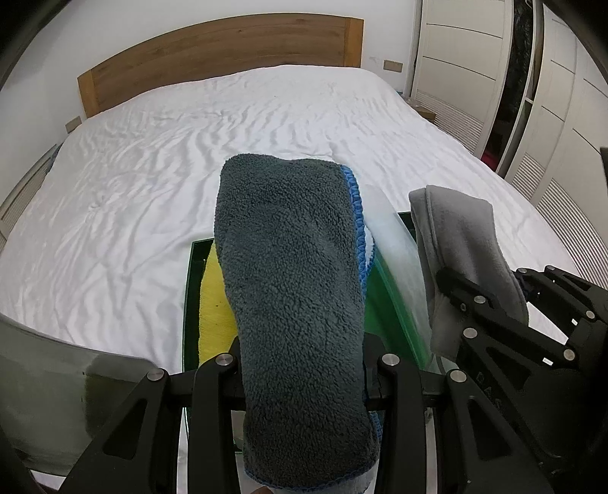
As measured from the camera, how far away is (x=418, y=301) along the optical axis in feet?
0.638

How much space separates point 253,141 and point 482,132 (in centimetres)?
120.4

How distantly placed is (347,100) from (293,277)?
78.3 centimetres

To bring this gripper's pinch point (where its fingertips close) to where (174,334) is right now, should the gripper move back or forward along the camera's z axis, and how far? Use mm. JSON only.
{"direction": "forward", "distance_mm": 64}

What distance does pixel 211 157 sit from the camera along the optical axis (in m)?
0.411

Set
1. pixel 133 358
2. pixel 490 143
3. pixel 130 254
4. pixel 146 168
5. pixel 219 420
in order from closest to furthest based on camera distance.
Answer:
pixel 219 420, pixel 133 358, pixel 130 254, pixel 146 168, pixel 490 143

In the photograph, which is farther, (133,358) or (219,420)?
(133,358)

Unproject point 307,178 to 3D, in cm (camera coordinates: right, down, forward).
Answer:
(0.1, -3.2, 9.1)

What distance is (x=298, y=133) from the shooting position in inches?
18.64

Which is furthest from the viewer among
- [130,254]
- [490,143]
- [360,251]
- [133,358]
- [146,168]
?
[490,143]

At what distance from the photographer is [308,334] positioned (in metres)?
0.070

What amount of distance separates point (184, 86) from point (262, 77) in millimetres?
343

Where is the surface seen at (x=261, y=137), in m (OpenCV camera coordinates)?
(-0.097, -0.268, 0.466)

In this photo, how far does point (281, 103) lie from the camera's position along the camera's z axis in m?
0.637

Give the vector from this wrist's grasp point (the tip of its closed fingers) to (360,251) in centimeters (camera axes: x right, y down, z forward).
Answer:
(2.2, -3.8, -3.8)

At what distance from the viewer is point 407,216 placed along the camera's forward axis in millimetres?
271

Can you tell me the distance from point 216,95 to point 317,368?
953 mm

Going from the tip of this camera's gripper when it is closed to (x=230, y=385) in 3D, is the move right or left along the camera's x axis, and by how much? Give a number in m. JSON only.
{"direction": "left", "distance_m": 0.025}

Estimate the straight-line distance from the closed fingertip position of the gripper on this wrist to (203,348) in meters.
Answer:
0.089

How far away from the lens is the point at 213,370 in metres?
0.069

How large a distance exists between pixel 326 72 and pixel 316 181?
962 millimetres

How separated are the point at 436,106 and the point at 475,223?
4.788 feet

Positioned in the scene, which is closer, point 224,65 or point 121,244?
point 121,244

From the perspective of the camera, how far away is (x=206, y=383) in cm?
6.2

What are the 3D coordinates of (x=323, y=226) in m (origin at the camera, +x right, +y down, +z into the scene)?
(0.007, -0.012, 0.084)

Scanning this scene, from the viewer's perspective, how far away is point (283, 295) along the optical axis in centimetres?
7.5
